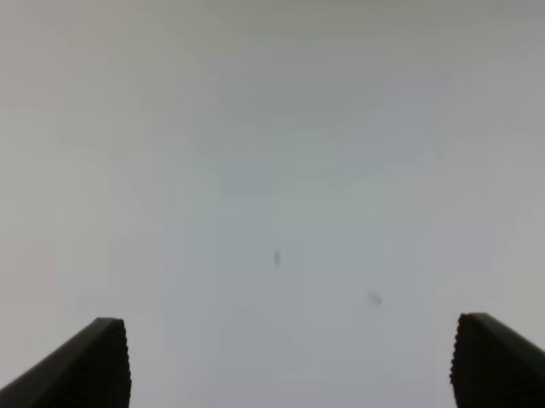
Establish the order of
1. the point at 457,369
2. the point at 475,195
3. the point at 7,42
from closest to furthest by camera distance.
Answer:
the point at 457,369 < the point at 7,42 < the point at 475,195

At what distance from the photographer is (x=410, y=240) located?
336 millimetres

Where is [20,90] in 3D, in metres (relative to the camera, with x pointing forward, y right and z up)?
(0.302, -0.149, 0.068)

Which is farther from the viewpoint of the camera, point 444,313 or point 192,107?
point 444,313

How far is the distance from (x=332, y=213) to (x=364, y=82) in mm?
83

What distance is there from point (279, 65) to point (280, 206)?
0.086 meters

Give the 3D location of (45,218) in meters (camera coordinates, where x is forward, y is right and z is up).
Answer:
(0.325, -0.145, -0.007)

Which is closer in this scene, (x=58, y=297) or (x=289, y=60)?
(x=289, y=60)

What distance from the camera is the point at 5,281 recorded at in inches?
13.26

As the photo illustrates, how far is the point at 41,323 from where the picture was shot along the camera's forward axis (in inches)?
13.64

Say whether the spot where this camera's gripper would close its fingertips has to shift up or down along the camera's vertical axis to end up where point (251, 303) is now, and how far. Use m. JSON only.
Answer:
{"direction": "down", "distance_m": 0.035}

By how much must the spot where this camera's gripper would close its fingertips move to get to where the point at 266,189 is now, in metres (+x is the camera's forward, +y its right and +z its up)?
(0.200, -0.011, 0.041)

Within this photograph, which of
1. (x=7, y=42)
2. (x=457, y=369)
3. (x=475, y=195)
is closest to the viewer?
(x=457, y=369)

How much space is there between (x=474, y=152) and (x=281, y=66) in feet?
0.427

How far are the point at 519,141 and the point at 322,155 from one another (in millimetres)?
121

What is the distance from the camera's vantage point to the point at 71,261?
1.096ft

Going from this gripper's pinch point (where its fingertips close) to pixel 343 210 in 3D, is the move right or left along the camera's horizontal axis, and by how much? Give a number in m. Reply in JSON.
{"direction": "right", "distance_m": 0.039}

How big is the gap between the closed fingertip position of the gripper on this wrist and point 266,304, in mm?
226

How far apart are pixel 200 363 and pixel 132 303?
6.3 centimetres

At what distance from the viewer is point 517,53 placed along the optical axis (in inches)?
11.96

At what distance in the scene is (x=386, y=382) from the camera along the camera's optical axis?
36.6cm

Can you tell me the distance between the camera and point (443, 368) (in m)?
0.364

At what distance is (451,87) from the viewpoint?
0.309 metres

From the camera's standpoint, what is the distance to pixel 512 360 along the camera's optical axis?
0.096 metres

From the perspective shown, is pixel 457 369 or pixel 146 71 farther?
pixel 146 71

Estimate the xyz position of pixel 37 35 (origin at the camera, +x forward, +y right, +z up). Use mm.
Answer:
(294, -135, 97)

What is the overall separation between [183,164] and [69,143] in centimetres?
6.8
